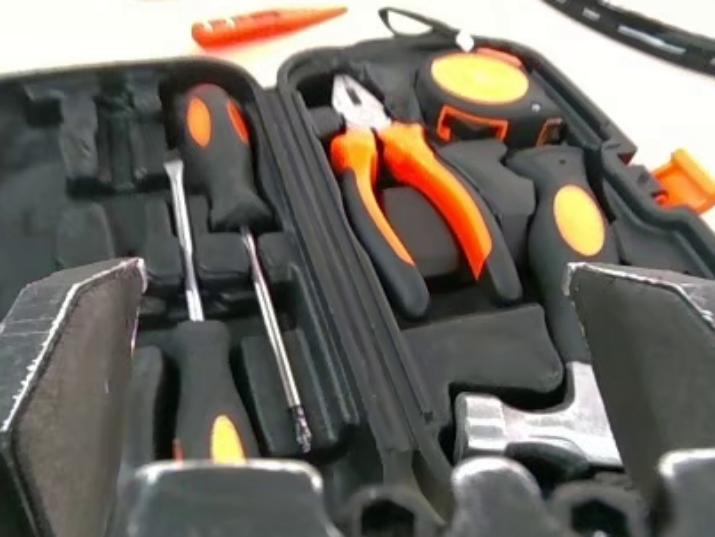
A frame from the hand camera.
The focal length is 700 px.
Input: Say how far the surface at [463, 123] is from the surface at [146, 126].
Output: 0.142 m
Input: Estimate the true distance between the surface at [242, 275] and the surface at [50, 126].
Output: 0.131 m
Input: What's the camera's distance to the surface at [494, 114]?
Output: 0.322 m
